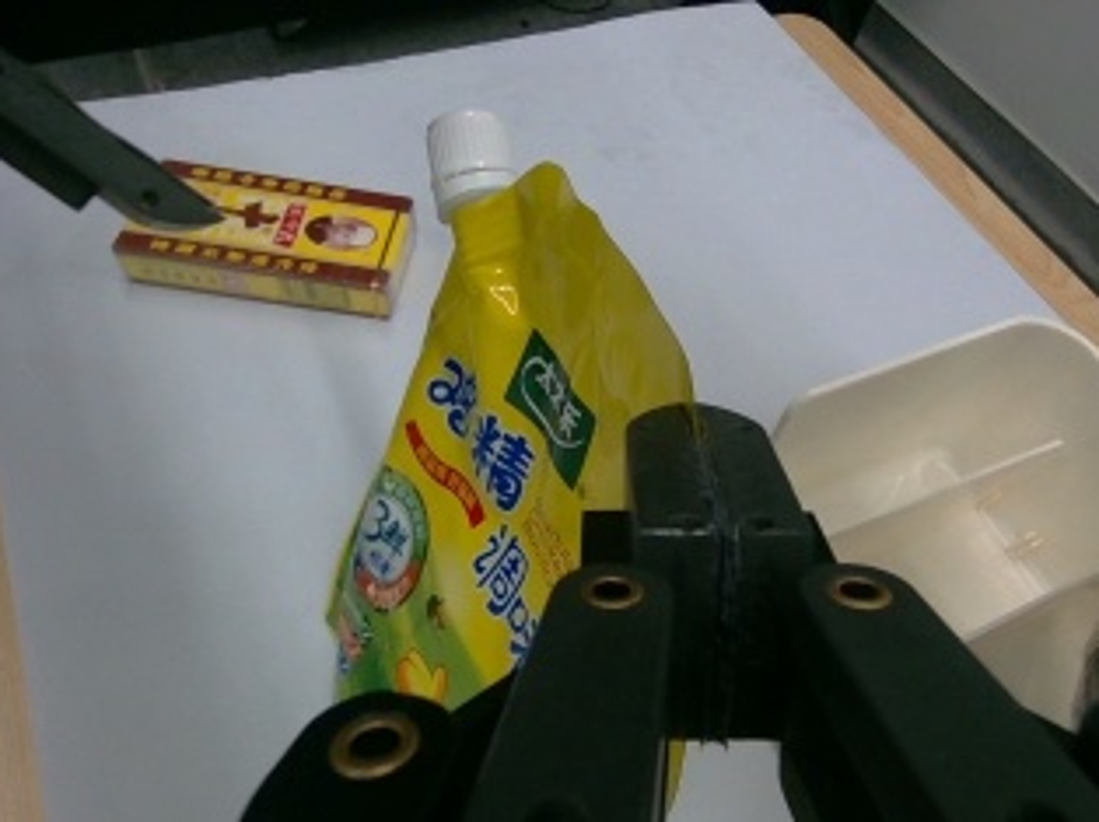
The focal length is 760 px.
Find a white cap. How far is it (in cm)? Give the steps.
Location: (470, 162)
Opposite edges: (433, 169), (509, 158)
Span in pixels = sqrt((509 - 433)**2 + (169 - 158)**2) = 77 px
True span ~ 1.7 cm
Distance = focal length * true span / span in pixels = 760 * 1.7 / 77 = 16.8 cm
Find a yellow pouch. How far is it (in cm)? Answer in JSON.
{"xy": [554, 358], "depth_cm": 16.1}
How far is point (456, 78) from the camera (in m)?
0.46
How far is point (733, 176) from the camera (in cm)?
44.1
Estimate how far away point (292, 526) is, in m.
0.30
